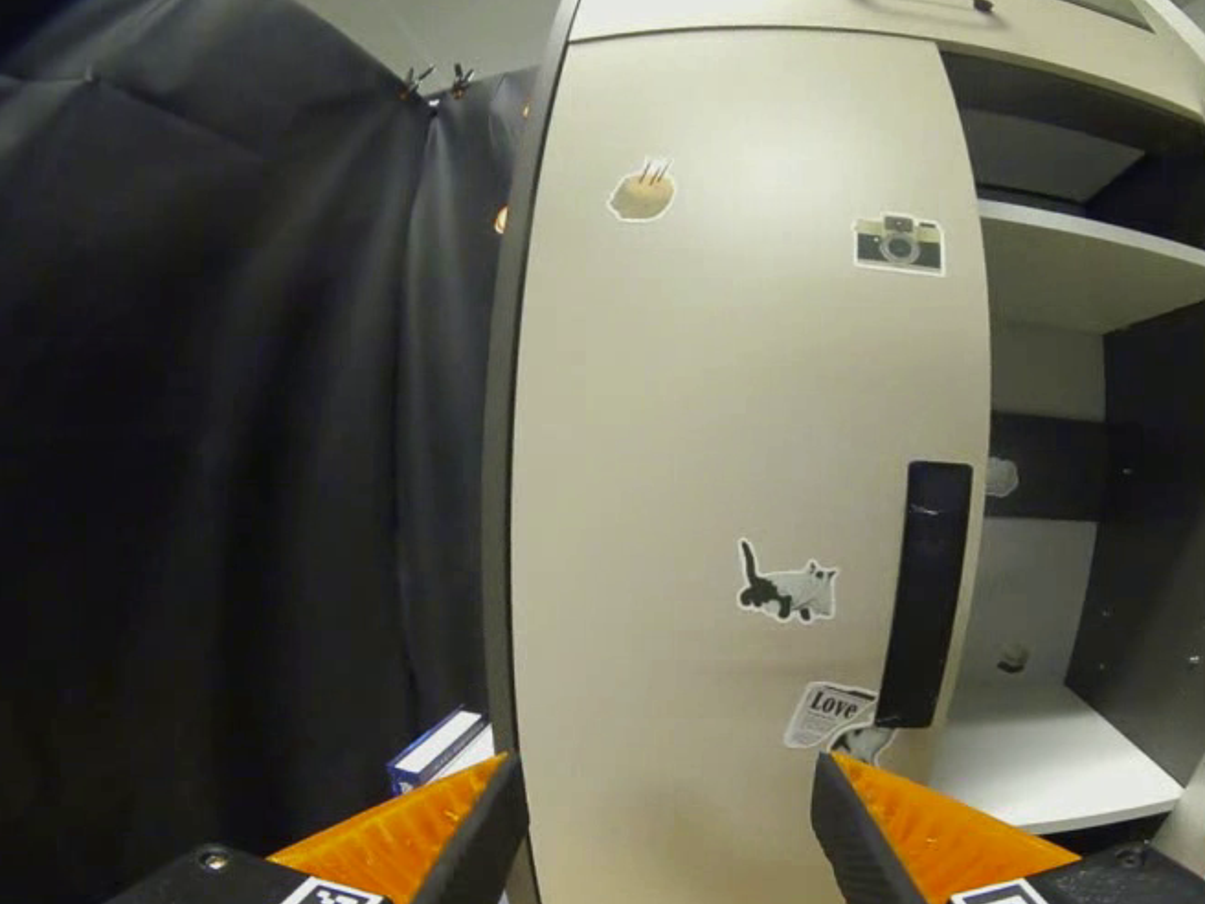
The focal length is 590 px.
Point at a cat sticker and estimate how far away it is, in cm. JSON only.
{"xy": [792, 596], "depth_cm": 29.4}
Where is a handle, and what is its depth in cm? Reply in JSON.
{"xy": [939, 491], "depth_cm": 23.8}
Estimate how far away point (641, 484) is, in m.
0.302
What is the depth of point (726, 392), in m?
0.289
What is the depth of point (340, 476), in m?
0.713
